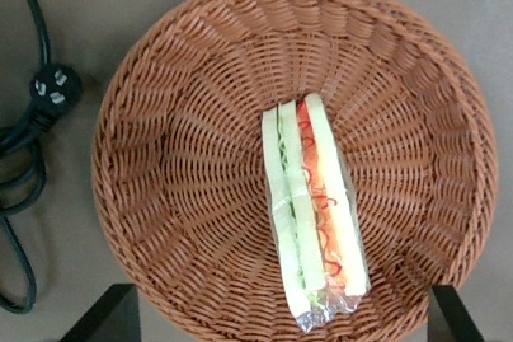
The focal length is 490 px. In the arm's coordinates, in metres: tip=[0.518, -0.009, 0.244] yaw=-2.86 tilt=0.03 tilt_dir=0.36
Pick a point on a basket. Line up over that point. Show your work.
Basket: at (263, 40)
Where the gripper would land: (311, 172)
Offset right in the picture: about -0.038 m
Offset up in the picture: about 0.087 m
Picture right, in the arm's axes = (cos(yaw), sin(yaw)) = (cos(-2.86), sin(-2.86)) = (-0.961, -0.278)
Picture up, in the arm's axes = (-sin(yaw), cos(yaw)) = (0.278, -0.961)
Move = offset right * picture right + offset up * picture up = -0.038 * (-0.961, -0.278) + 0.087 * (0.278, -0.961) = (0.061, -0.073) m
Goal = tip + move = (0.518, -0.009) + (0.061, -0.073) = (0.579, -0.082) m
Distance to move = sqrt(0.061^2 + (-0.073)^2) = 0.095 m
Lined up to begin with (within 0.02 m)? 0.095 >= 0.02, so no
